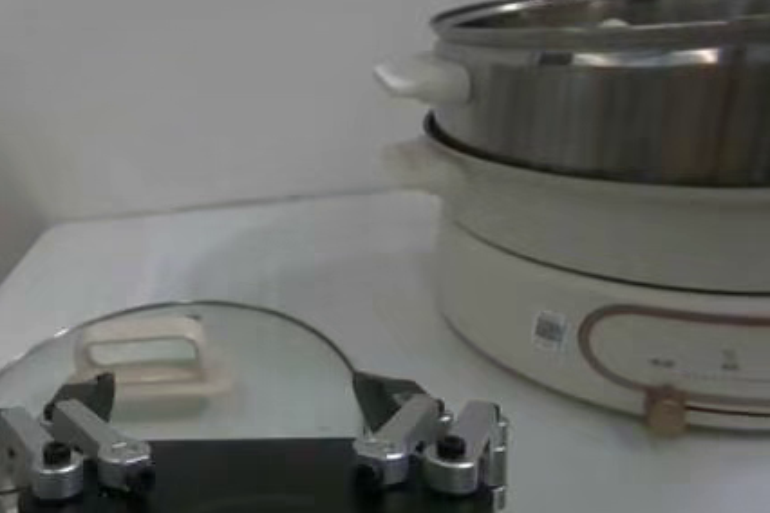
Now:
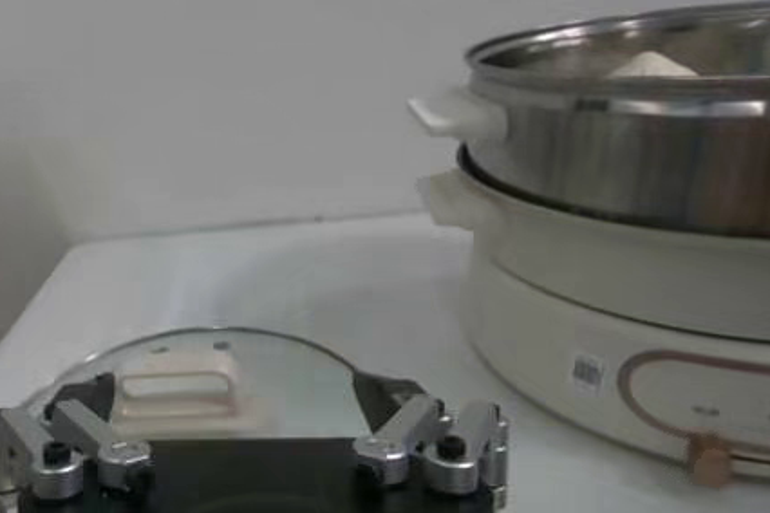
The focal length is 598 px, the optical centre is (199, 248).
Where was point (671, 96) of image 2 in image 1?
[630, 47]
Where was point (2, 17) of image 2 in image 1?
out of view
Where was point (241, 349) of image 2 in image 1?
[212, 320]
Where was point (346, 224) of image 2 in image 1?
[321, 202]
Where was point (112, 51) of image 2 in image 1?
[85, 29]
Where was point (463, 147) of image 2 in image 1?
[430, 115]
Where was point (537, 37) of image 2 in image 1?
[503, 7]
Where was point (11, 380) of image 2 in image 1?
out of view
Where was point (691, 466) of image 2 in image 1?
[647, 420]
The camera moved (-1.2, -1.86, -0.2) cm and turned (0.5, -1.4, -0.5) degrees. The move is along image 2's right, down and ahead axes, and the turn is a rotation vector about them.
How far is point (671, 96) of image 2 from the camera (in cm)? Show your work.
Same point in image 1: (630, 47)
Lens distortion: small
Without the rotation = (630, 47) rotated by (-0.5, 1.4, 0.5) degrees = (653, 53)
Disparity in y = 53 - 96 = -43 px
Pixels from centre = 53 - 248 = -195 px
Depth = (focal length * move down - pixels from centre * move ahead) / disparity = (598 * (-1.86) - (-195) * (-0.2)) / (-43) = (-1112.28 - 39) / (-43) = -1151.28 / (-43) = 26.8 cm
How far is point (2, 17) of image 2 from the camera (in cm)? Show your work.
Same point in image 1: out of view, so can't triangulate
Estimated depth ≈ 69.5 cm
